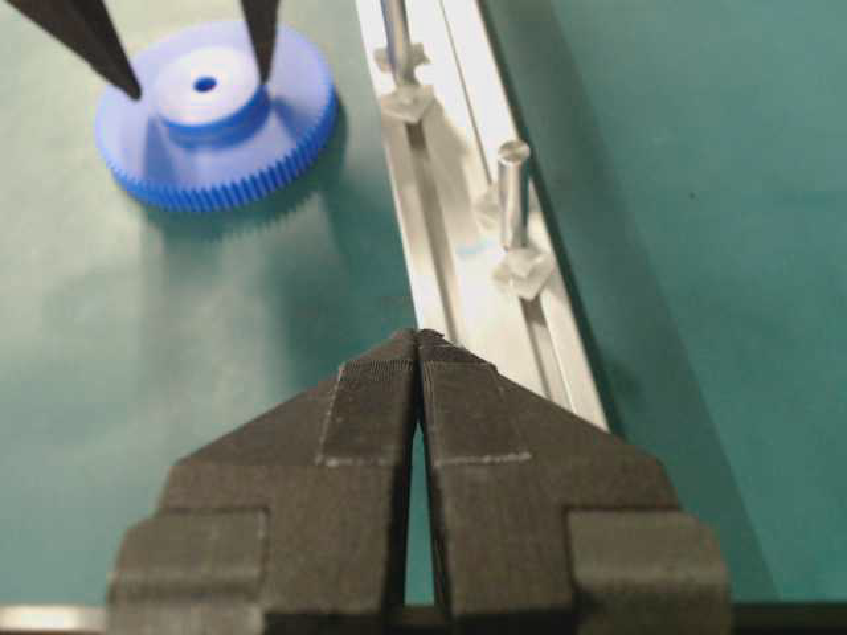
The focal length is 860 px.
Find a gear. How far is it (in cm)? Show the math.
Pixel: (213, 138)
Edge pixels: (111, 169), (324, 62)
Span in the image = sqrt((324 - 111)**2 + (169 - 62)**2) = 238 px
Real span ~ 11.5 cm
Distance from the camera = focal length * real span / span in the image = 860 * 11.5 / 238 = 41.6 cm
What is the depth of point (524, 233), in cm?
33.1
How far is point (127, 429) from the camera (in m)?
0.34
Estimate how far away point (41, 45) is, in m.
0.48
